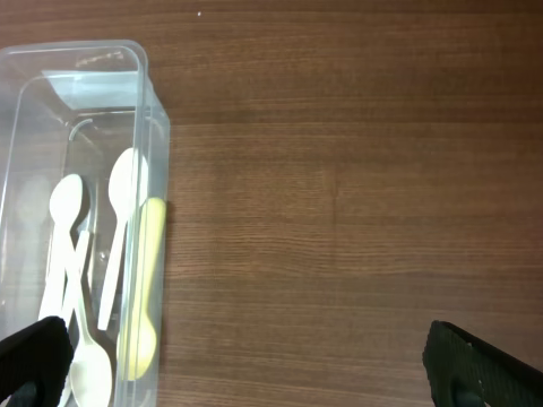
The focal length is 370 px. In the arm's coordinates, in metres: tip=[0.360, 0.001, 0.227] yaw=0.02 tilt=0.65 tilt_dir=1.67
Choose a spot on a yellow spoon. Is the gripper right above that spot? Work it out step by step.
Yellow spoon: at (143, 334)
Where the gripper would land: (262, 301)
Gap right in the picture ≈ -0.103 m
Gap up in the picture ≈ -0.029 m
Picture right, in the arm's axes = (cos(yaw), sin(yaw)) = (cos(0.02), sin(0.02)) = (1.000, 0.020)
Picture up, in the arm's axes = (-sin(yaw), cos(yaw)) = (-0.020, 1.000)
Move = gap right × picture right + gap up × picture up = -0.103 × (1.000, 0.020) + (-0.029) × (-0.020, 1.000) = (-0.102, -0.031) m
Target = tip + move = (0.360, 0.001) + (-0.102, -0.031) = (0.258, -0.030) m
Distance to move = √((-0.102)² + (-0.031)²) = 0.107 m
Lined up (within 0.02 m)? 0.107 ≥ 0.02, so no
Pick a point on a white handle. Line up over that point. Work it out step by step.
White handle: at (118, 252)
Where the gripper would land: (262, 301)
Gap right in the picture ≈ -0.136 m
Gap up in the picture ≈ 0.042 m
Picture right, in the arm's axes = (cos(yaw), sin(yaw)) = (cos(0.02), sin(0.02)) = (1.000, 0.020)
Picture up, in the arm's axes = (-sin(yaw), cos(yaw)) = (-0.020, 1.000)
Move = gap right × picture right + gap up × picture up = -0.136 × (1.000, 0.020) + 0.042 × (-0.020, 1.000) = (-0.137, 0.039) m
Target = tip + move = (0.360, 0.001) + (-0.137, 0.039) = (0.223, 0.040) m
Distance to move = √((-0.137)² + 0.039²) = 0.142 m
Lined up before the move (within 0.02 m)? 0.142 ≥ 0.02, so no
